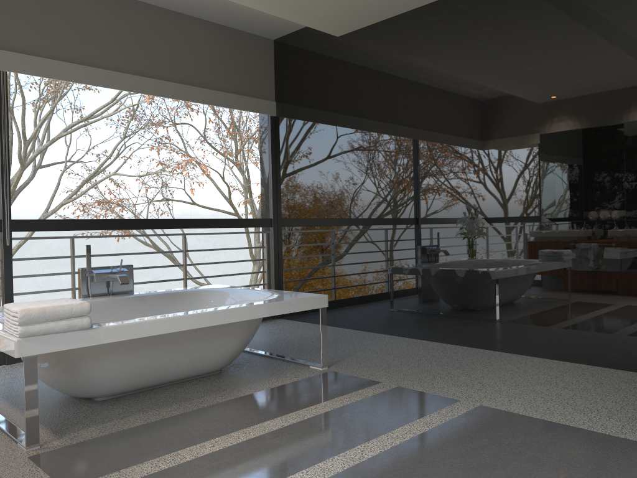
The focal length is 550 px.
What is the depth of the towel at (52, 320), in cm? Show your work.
Edges: (3, 321), (89, 313)
Actual size ≈ 41.2 cm
Apparent size = √((89 - 3)² + (321 - 313)²) = 86 px
Distance from the camera = focal length × actual size / apparent size = 550 × 41.2 / 86 = 263.5 cm
